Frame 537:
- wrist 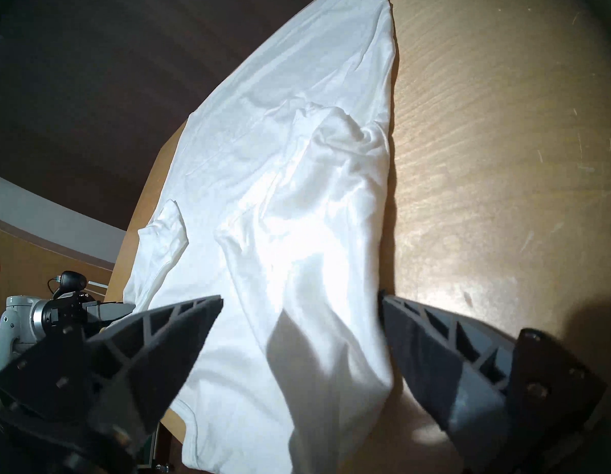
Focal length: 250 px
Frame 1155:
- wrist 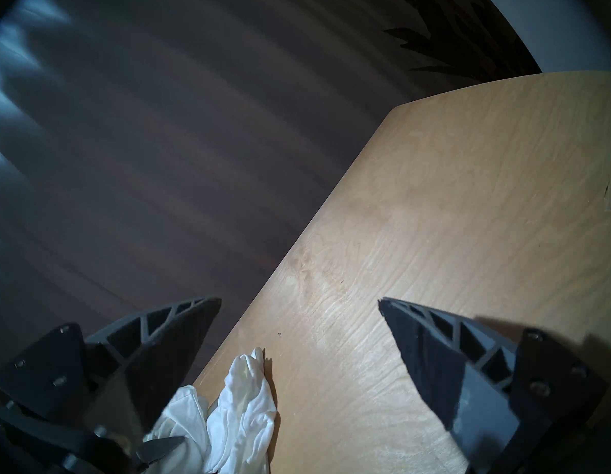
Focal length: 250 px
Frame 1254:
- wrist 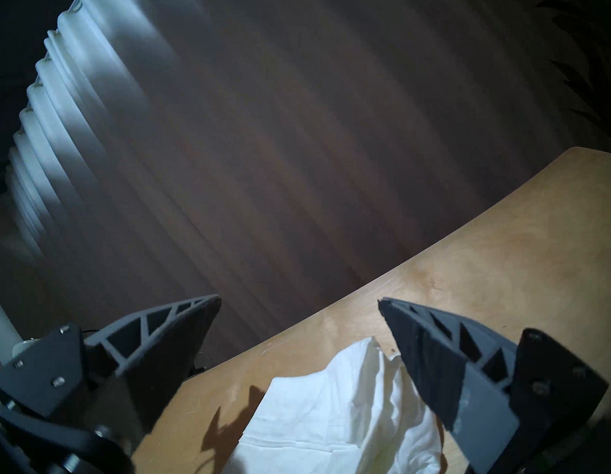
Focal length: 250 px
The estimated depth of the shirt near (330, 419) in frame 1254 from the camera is 22 cm.
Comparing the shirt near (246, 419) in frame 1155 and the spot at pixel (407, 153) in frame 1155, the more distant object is the spot at pixel (407, 153) in frame 1155.
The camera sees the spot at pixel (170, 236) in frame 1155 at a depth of 96 cm.
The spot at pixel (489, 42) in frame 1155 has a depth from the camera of 62 cm.
